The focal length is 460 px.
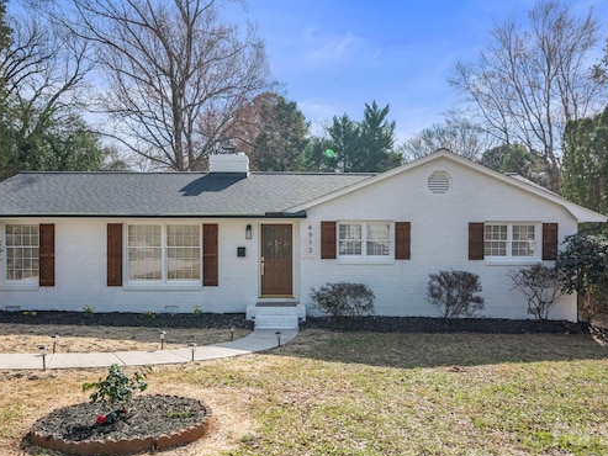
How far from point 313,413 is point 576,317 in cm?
976

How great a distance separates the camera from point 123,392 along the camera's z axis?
483 centimetres

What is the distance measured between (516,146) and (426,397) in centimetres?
2474

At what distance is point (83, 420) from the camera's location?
482 cm

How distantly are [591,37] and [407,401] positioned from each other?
23721mm

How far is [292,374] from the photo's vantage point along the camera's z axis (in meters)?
7.16

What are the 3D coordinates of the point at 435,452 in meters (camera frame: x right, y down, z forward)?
(1.30, 2.23, 4.58)

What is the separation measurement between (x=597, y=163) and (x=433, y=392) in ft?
41.9

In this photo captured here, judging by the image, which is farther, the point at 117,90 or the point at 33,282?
the point at 117,90

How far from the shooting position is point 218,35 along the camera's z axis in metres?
23.9

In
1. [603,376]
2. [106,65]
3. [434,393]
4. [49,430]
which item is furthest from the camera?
[106,65]

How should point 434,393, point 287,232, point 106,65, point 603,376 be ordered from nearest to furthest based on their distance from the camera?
point 434,393 → point 603,376 → point 287,232 → point 106,65

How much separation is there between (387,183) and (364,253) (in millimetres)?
1942

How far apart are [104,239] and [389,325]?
25.1 feet

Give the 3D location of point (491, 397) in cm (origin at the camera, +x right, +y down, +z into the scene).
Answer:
(253, 230, 629)

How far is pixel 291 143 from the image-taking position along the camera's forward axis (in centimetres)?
3033

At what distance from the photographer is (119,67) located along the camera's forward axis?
77.0ft

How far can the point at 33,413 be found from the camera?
5253 millimetres

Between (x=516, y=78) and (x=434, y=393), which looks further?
(x=516, y=78)

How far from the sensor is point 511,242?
1232cm

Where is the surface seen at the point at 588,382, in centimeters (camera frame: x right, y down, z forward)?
(433, 236, 714)

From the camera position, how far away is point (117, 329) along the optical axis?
1027cm
